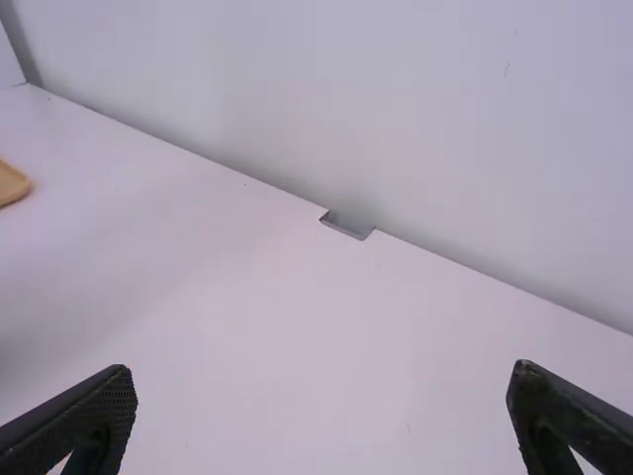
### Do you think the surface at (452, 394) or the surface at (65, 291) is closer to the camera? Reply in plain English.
The surface at (452, 394) is the nearer one.

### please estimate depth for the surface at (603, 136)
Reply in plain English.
Looks like 32.0 centimetres.

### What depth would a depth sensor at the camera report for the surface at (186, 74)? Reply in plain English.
The camera is 55.0 centimetres from the surface at (186, 74).

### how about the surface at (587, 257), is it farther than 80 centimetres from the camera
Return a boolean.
false

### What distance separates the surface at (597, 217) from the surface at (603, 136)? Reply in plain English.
Straight line: 7.6 centimetres.

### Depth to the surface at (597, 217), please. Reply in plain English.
It's 35.4 centimetres away.

